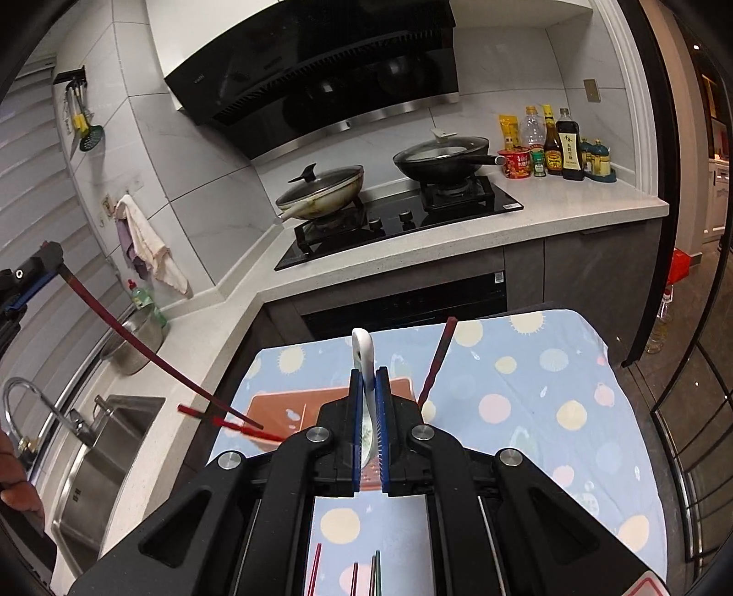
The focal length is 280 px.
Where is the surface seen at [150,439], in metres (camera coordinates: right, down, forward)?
(-0.439, 0.265, 0.399)

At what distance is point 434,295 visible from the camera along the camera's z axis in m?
0.743

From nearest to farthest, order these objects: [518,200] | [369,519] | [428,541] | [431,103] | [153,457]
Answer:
[428,541]
[369,519]
[153,457]
[518,200]
[431,103]

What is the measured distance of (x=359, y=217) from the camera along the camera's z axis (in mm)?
932

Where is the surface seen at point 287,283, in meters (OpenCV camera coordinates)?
(-0.216, -0.066, 0.743)

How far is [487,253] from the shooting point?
0.653 m

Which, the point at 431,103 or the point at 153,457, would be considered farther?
the point at 431,103

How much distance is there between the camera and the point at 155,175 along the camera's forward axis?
0.566 m

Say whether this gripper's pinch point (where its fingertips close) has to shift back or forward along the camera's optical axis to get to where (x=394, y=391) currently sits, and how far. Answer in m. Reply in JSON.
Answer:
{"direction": "forward", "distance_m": 0.142}

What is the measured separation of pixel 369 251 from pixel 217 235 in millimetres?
518

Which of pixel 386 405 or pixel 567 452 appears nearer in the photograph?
pixel 386 405

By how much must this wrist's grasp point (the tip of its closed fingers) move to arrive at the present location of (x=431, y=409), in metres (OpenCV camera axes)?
(0.089, 0.108, 0.251)

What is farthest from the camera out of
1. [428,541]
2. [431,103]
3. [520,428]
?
[431,103]

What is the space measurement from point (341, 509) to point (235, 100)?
1073 millimetres

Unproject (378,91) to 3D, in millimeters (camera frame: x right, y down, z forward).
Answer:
(37, -770, 795)

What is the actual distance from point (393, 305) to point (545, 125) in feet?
3.062

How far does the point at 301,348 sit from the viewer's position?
55.4cm

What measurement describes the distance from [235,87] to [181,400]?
35.27 inches

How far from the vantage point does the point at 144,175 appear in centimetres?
56.2

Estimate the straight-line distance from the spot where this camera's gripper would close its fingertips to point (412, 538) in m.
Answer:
0.255

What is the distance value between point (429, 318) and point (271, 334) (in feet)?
1.515

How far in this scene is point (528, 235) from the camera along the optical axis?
59.6 centimetres

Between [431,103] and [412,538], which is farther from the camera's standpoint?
[431,103]

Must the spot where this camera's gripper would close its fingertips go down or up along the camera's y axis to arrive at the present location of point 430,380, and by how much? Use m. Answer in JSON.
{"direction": "down", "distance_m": 0.029}

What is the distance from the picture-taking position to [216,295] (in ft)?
2.581

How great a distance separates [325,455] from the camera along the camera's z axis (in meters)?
0.073

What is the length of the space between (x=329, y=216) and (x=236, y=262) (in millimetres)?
360
